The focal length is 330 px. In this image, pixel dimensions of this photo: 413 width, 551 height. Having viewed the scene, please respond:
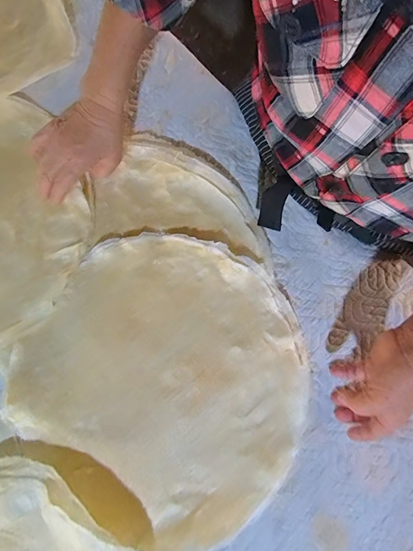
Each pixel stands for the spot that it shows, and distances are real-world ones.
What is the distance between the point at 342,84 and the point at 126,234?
327 millimetres

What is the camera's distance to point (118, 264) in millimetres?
433

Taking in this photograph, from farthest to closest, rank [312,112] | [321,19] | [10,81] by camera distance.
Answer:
[10,81] > [312,112] > [321,19]

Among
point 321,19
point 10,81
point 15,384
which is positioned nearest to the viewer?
point 321,19

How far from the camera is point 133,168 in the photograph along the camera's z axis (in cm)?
44.0

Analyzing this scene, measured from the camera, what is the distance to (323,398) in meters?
0.435

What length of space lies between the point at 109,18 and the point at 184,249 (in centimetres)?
27.8

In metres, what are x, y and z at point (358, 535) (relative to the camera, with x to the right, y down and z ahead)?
(0.182, 0.307, 0.427)

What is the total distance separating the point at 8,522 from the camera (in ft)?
1.363

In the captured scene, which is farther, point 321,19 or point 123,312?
point 123,312

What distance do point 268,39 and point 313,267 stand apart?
30.4 centimetres

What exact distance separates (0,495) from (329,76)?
1.762 ft

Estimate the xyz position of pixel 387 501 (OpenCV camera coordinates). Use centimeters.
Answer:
(22.1, 27.2, 43.2)

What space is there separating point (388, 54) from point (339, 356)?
369 mm

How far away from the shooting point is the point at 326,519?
428mm

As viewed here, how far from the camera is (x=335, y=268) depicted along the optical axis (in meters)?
0.444

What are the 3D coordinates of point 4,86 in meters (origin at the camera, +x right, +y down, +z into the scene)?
(-0.302, -0.285, 0.463)

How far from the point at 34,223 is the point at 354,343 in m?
0.456

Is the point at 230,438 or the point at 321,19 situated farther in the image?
the point at 230,438

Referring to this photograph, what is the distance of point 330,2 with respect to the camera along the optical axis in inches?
5.99

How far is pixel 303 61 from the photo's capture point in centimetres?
18.9

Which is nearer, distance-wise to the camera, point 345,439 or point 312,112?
point 312,112

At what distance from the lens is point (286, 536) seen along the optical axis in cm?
42.8
